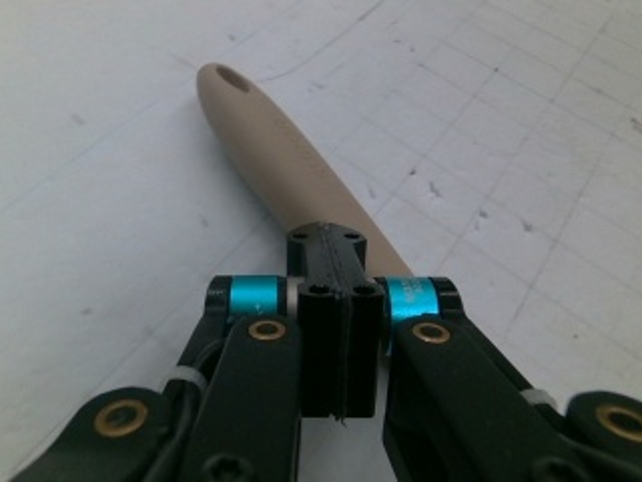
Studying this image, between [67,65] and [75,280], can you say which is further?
[67,65]

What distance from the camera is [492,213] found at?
0.463 feet

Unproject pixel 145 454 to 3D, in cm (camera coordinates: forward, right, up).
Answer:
(4.7, -2.0, -2.4)

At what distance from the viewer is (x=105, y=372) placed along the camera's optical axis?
0.099 metres

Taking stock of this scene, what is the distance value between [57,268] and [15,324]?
17mm

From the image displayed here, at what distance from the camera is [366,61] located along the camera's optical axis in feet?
0.552

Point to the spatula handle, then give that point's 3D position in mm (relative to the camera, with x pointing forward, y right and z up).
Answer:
[277, 151], at (102, -10, 21)

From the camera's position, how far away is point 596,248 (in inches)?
5.56

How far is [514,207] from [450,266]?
3.3 centimetres

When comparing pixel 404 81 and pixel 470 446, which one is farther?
pixel 404 81

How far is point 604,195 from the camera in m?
0.152

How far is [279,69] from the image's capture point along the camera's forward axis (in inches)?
6.25

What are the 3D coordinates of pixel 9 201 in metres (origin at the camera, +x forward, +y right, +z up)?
(0.115, -0.089, 0.011)

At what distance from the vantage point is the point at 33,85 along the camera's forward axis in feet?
0.450

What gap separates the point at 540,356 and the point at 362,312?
0.071 m

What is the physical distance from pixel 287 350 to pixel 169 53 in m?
0.134

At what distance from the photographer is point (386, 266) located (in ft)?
0.328

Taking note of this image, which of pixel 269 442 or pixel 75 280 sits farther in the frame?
pixel 75 280
